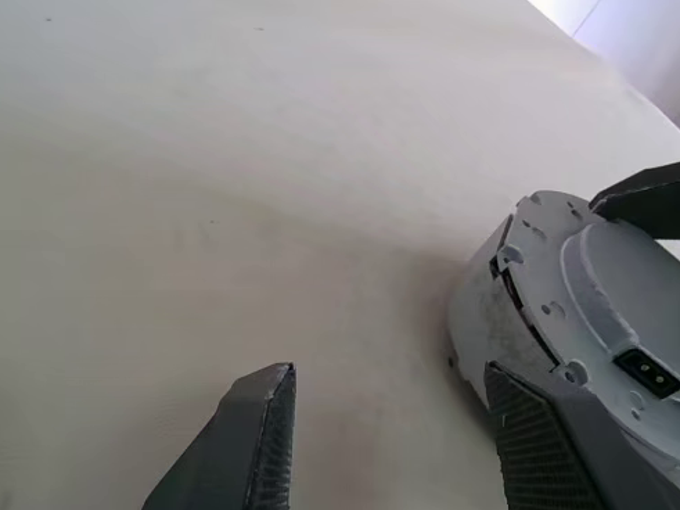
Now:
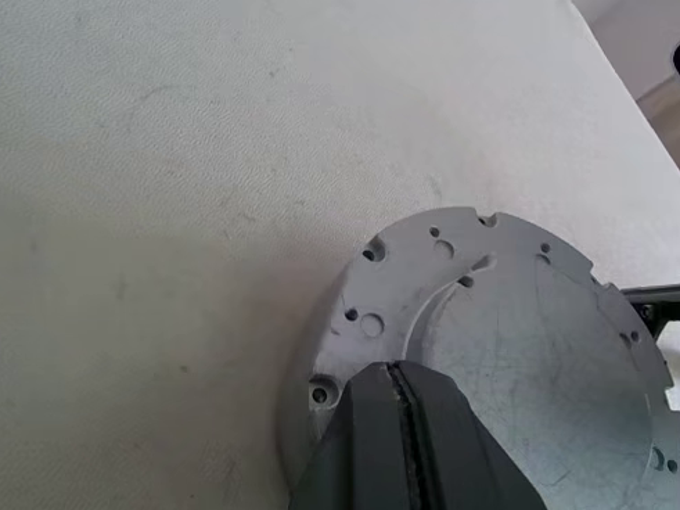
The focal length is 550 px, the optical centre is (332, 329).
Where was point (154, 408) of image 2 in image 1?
[368, 349]
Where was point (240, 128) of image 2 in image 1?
[394, 182]
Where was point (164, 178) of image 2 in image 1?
[349, 211]
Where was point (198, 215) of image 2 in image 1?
[376, 234]
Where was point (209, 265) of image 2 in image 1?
[389, 265]
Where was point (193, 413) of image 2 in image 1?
[395, 356]
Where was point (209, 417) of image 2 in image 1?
[407, 360]
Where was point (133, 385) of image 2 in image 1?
[352, 334]
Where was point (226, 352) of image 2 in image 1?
[411, 320]
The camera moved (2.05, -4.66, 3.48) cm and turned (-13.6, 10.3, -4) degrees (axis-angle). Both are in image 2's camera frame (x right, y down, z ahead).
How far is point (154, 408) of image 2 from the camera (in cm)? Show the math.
Match in image 1: (368, 349)
Lens distortion: small
With the camera's turn undone = (368, 349) rotated by (13.6, -10.3, 4) degrees = (271, 215)
Disparity in y = 215 - 408 = -193 px
Pixels from centre = 215 - 329 = -114 px
Depth = (focal length × move down - pixels from centre × move ahead) / disparity = (550 × (-4.66) - (-114) × 3.48) / (-193) = (-2563 - (-396.72)) / (-193) = -2166.28 / (-193) = 11.2 cm
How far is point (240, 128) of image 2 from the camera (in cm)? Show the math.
Match in image 1: (394, 182)
Lens distortion: small
With the camera's turn undone = (394, 182) rotated by (13.6, -10.3, 4) degrees = (312, 33)
Disparity in y = 33 - 128 = -95 px
Pixels from centre = 33 - 329 = -296 px
Depth = (focal length × move down - pixels from centre × move ahead) / disparity = (550 × (-4.66) - (-296) × 3.48) / (-95) = (-2563 - (-1030.08)) / (-95) = -1532.92 / (-95) = 16.1 cm
